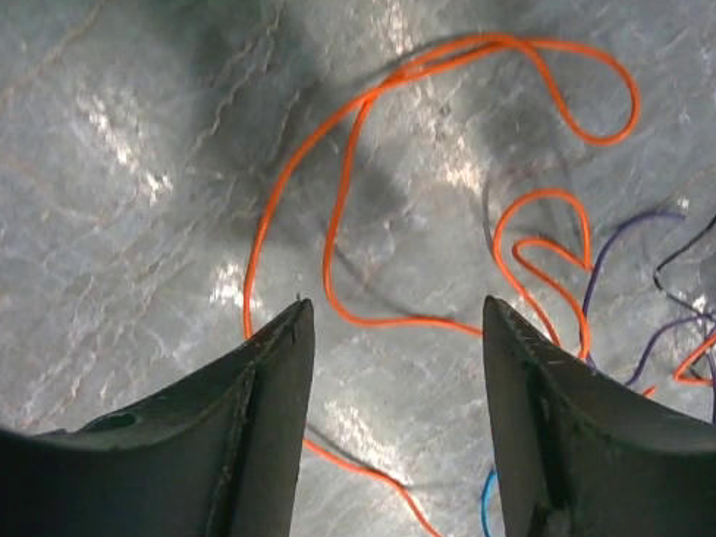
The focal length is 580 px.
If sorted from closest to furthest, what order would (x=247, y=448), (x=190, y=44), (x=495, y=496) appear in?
(x=247, y=448) < (x=190, y=44) < (x=495, y=496)

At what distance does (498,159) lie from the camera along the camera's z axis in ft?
0.55

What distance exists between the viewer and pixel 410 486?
228mm

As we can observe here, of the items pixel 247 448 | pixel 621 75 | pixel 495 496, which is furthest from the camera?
pixel 495 496

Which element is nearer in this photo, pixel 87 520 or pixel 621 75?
pixel 87 520

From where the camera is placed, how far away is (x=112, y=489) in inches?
1.97

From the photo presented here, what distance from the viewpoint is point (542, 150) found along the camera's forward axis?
0.17 metres

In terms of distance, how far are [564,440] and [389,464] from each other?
0.509 ft

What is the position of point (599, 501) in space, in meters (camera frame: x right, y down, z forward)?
(0.026, 0.025, 0.061)

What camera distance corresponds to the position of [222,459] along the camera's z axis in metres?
0.08

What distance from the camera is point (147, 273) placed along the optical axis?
6.50 inches

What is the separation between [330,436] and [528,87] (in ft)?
0.44

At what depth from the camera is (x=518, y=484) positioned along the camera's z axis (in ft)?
0.34

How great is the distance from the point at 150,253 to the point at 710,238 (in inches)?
7.37

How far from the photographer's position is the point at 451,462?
0.742 ft

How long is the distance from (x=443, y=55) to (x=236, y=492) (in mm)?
118

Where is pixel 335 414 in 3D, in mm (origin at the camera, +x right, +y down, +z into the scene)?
(-7, 50, 203)

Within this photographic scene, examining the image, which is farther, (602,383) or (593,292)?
(593,292)

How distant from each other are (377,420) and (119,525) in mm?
157

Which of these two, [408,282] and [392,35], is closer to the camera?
[392,35]

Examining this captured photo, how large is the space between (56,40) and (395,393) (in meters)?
0.14

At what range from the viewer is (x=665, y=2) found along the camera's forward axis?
0.15 m

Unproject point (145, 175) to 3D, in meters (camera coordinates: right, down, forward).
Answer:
(-0.054, -0.024, 0.152)
